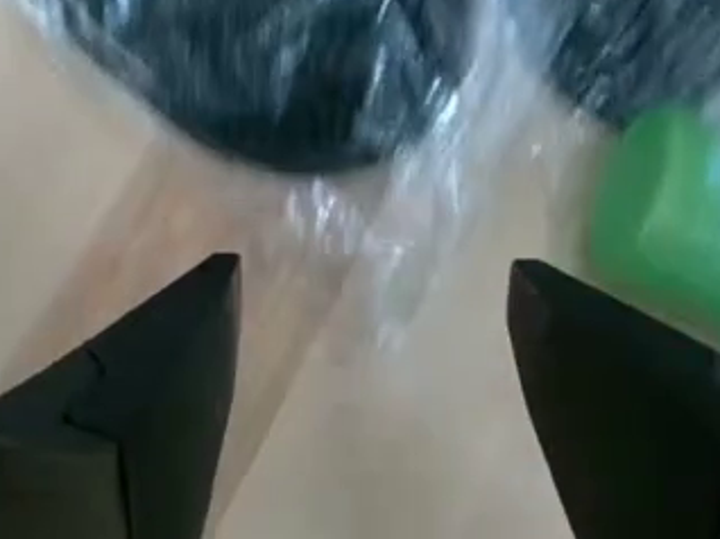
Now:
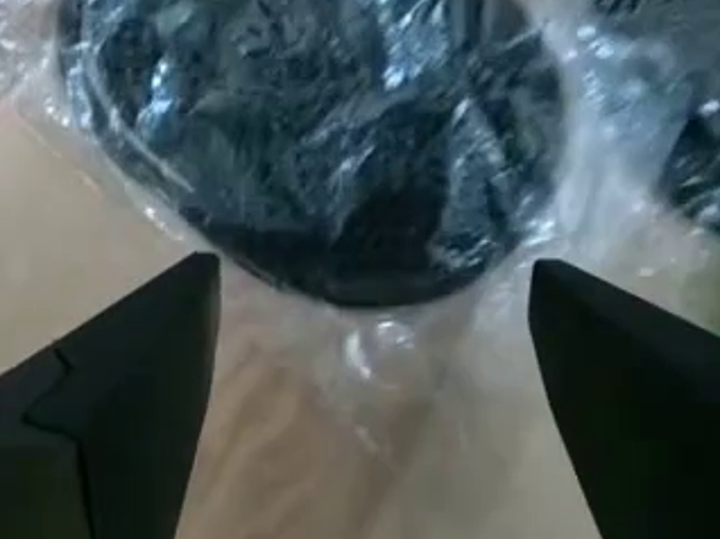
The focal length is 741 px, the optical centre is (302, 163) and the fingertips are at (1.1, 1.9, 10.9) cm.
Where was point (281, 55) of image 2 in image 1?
out of view
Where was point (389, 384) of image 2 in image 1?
[322, 236]
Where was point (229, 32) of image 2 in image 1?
out of view
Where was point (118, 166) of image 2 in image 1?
[88, 54]
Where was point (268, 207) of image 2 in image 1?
[220, 90]
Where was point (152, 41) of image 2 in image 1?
out of view
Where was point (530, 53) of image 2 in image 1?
out of view
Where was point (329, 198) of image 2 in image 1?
[271, 83]
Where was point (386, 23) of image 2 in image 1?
out of view
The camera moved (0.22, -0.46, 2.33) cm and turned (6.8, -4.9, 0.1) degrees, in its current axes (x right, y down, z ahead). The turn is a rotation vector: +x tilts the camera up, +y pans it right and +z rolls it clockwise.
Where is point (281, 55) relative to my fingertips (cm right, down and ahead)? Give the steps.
Same point in image 1: out of view, so can't triangulate
Depth ≈ 13.0 cm
Right of the camera = (x - centre x) * depth / focal length = (281 - 302) * 13.0 / 741 = -0.4 cm
Down from the camera = (y - centre y) * depth / focal length = (55 - 163) * 13.0 / 741 = -1.9 cm
Offset = (right, down, depth) - fingertips = (-0.4, -1.9, 13.0) - (1.1, 1.9, 10.9) = (-1.5, -3.8, 2.1) cm
Between the fingers? no
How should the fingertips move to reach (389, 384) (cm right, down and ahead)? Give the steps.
Same point in image 1: (322, 236)
Lens distortion: small
Corrected for the turn = (322, 236) rotated by (-6.8, 4.9, -0.1) degrees = (387, 327)
Parallax in y = 327 - 384 = -57 px
Pixels from centre = 327 - 163 = 164 px
Depth = (focal length * move down - pixels from centre * move ahead) / parallax = (741 * (-0.46) - 164 * 2.33) / (-57) = (-340.86 - 382.12) / (-57) = -722.98 / (-57) = 12.7 cm
Right of the camera = (x - centre x) * depth / focal length = (389 - 302) * 12.7 / 741 = 1.5 cm
Down from the camera = (y - centre y) * depth / focal length = (384 - 163) * 12.7 / 741 = 3.8 cm
Offset = (right, down, depth) - fingertips = (1.5, 3.8, 12.7) - (1.1, 1.9, 10.9) = (0.4, 1.9, 1.8) cm
Between the fingers? no
